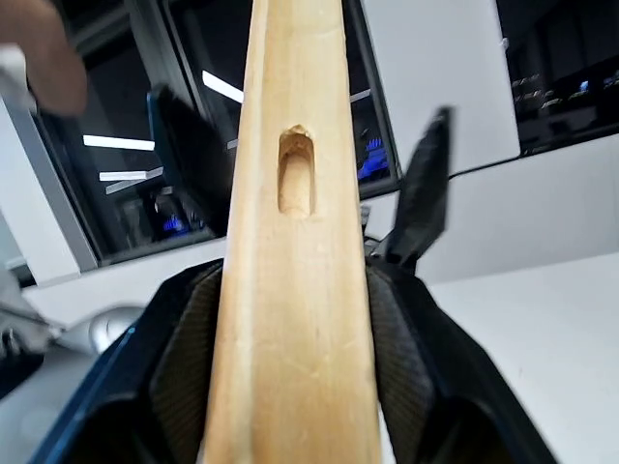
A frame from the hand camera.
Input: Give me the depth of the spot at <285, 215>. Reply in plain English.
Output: Roughly 8.1 cm from the viewpoint.
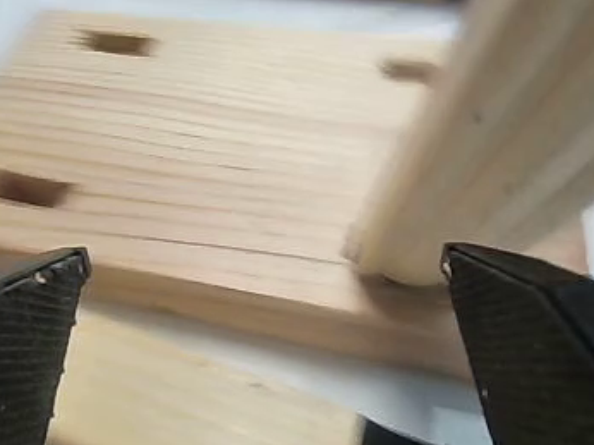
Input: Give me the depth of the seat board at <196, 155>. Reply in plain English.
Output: Roughly 18.7 cm from the viewpoint.
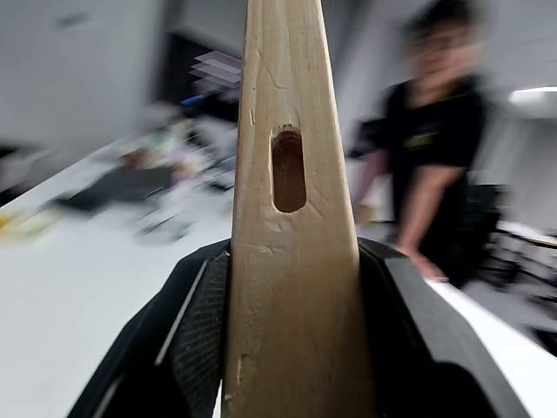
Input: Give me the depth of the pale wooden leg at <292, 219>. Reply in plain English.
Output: Roughly 8.2 cm from the viewpoint.
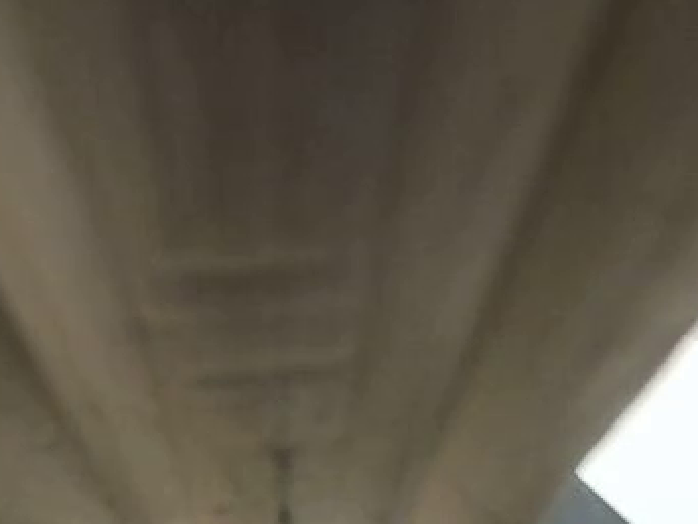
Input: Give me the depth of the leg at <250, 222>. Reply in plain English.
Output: Roughly 3.3 cm from the viewpoint.
